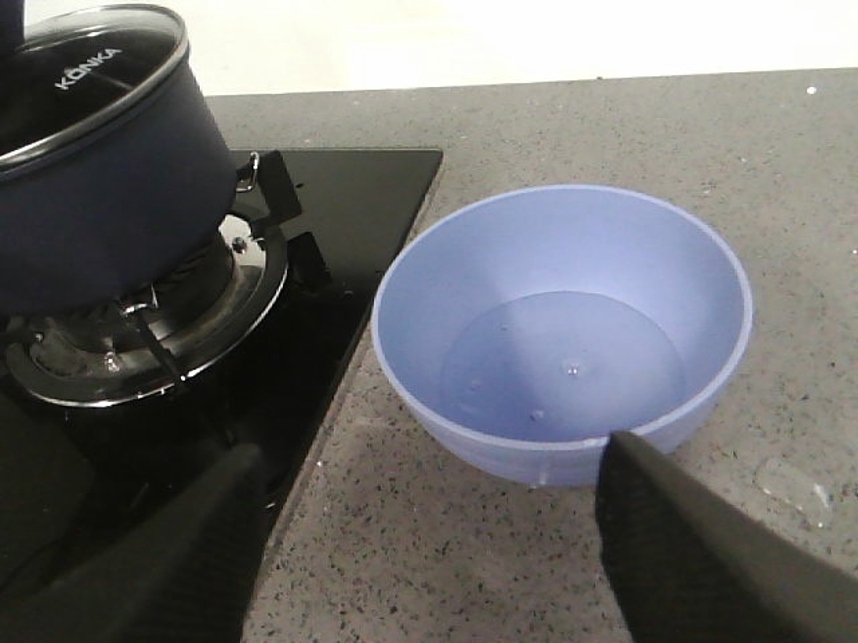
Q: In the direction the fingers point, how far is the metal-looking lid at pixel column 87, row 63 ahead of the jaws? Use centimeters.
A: Estimated 22.6 cm.
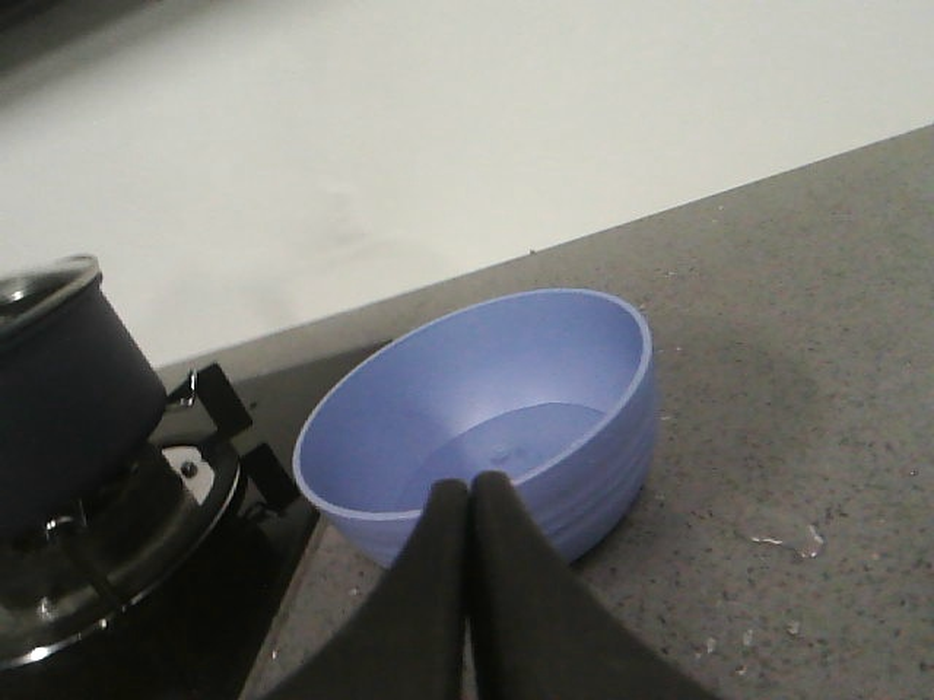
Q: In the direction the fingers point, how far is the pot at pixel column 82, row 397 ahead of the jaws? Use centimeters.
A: Estimated 20.9 cm.
